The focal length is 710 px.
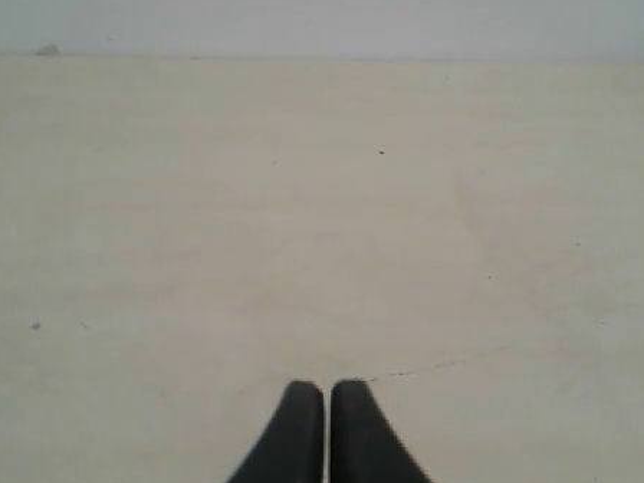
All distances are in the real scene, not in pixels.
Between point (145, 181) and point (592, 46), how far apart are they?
0.45 m

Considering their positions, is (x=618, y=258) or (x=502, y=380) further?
(x=618, y=258)

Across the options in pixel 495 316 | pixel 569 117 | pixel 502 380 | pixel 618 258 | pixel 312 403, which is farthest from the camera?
pixel 569 117

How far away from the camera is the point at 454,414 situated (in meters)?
0.33

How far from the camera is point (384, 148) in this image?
1.767ft

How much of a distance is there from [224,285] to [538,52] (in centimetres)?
43.2

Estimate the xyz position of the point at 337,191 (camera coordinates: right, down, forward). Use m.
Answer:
(0.010, -0.034, 0.486)

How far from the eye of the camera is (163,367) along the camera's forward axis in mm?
351

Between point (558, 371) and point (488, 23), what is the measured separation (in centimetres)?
40.6

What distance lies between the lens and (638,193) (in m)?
0.49

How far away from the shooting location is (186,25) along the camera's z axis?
0.65 m

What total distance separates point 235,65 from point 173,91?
0.254 ft

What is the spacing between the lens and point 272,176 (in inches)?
19.76

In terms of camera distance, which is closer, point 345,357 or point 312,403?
point 312,403

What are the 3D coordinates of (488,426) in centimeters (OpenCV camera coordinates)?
(7.6, 8.5, 32.5)

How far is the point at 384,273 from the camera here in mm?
414

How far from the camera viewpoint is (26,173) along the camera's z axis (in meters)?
0.50

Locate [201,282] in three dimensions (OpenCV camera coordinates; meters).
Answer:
(-0.068, 0.023, 0.405)

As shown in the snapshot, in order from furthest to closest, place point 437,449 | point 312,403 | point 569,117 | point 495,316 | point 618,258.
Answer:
1. point 569,117
2. point 618,258
3. point 495,316
4. point 437,449
5. point 312,403

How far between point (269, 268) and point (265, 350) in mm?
68

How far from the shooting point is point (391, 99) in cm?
61.0

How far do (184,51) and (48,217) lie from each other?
0.28m

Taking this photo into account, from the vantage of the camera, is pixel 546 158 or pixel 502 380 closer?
pixel 502 380
